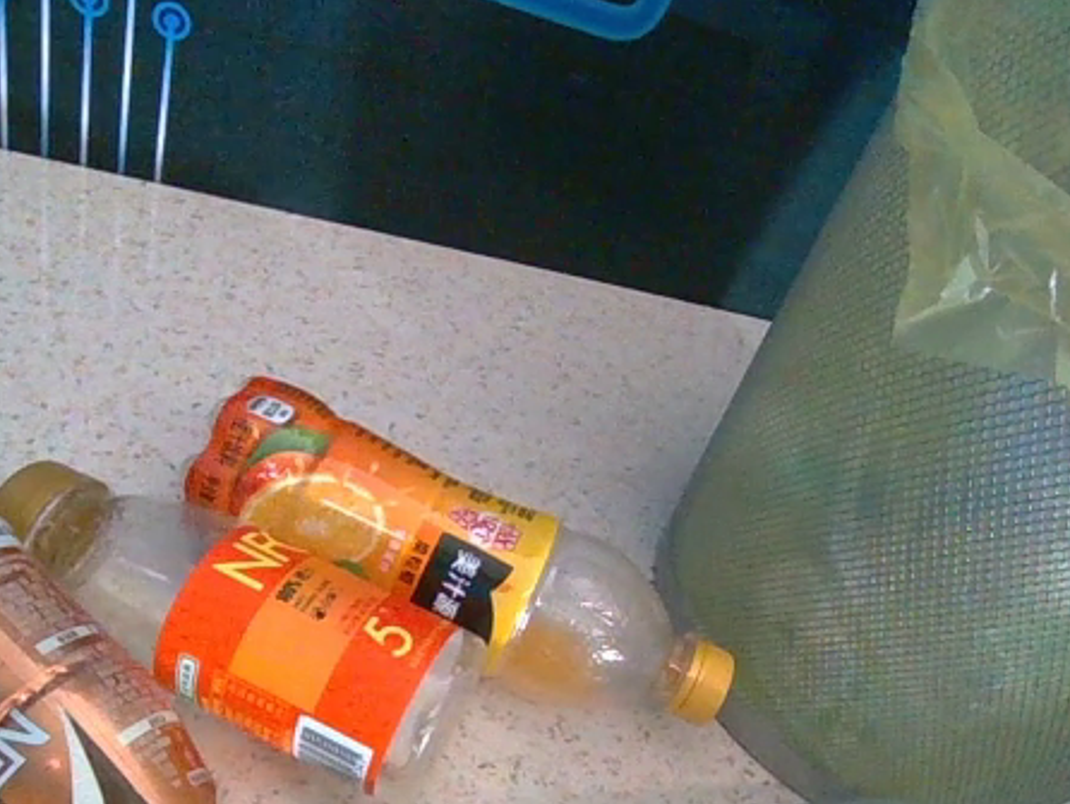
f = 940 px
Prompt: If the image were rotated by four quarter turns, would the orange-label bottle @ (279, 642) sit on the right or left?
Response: left

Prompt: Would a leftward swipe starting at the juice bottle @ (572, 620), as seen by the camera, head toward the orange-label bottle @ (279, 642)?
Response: yes

